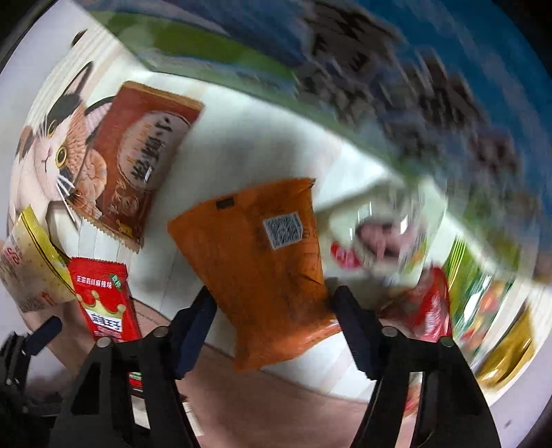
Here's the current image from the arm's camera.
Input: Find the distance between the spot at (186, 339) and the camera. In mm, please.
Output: The depth is 70 mm.
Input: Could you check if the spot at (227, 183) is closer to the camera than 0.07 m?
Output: No.
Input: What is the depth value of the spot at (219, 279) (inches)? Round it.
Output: Depth: 4 in.
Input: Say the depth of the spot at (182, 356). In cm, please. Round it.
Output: Somewhere near 6 cm.
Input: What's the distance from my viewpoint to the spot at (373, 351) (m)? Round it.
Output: 0.06 m.
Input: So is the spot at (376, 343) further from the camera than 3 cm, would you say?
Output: Yes.
